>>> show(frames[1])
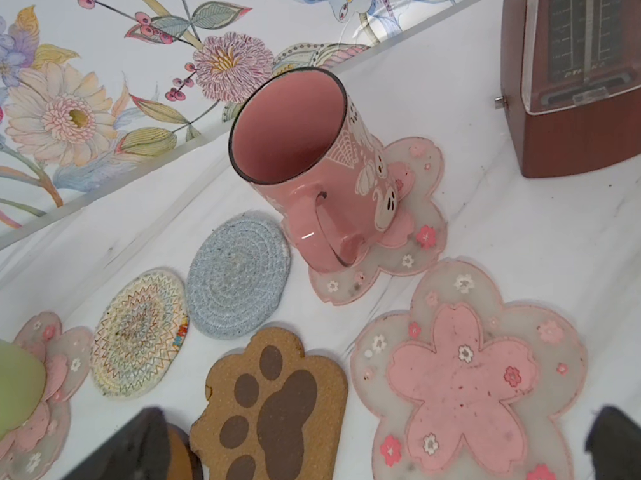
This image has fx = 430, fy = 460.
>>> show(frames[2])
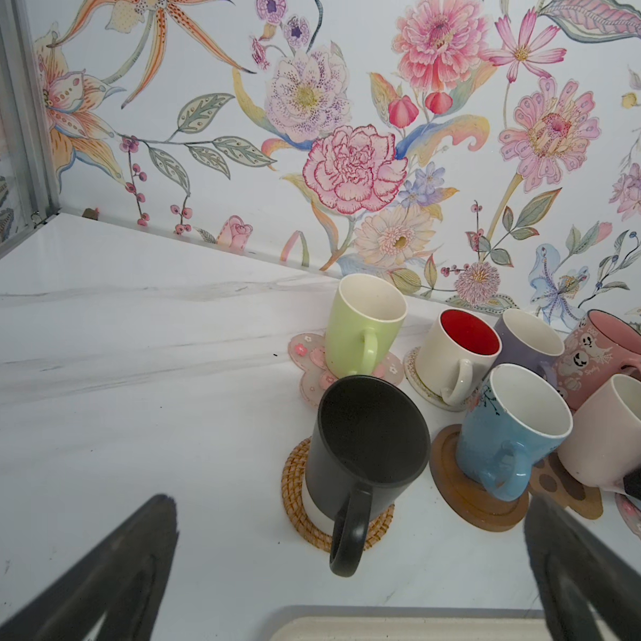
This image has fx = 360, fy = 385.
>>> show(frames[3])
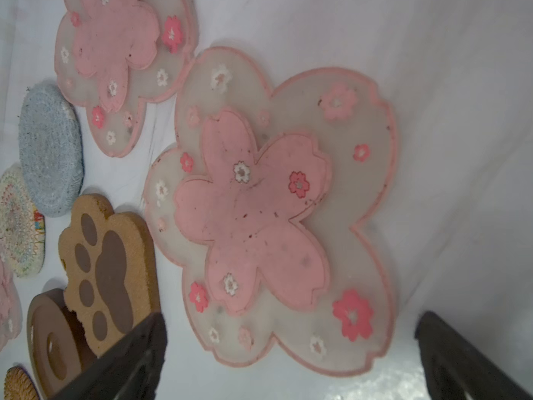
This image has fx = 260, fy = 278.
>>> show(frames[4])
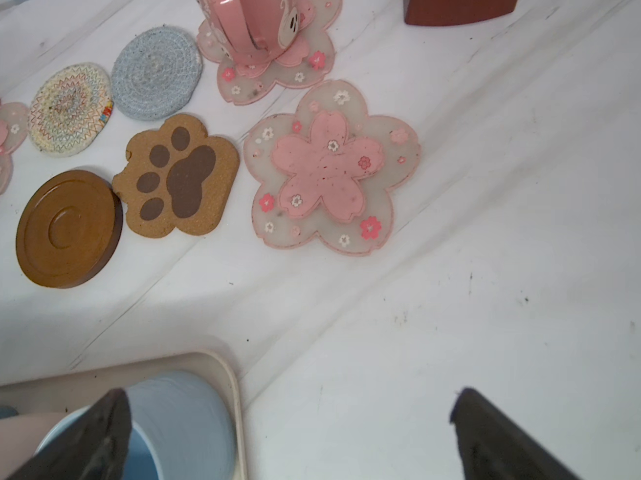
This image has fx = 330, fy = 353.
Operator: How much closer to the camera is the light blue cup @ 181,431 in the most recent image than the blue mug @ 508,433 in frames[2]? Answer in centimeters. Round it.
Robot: 12
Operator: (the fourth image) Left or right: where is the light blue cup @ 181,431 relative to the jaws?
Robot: left
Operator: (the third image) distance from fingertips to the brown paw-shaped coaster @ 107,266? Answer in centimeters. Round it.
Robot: 16
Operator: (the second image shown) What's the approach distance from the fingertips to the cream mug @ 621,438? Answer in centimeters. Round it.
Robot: 19
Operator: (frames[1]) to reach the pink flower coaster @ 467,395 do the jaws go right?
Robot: Yes
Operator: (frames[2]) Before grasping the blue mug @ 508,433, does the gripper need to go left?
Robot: No
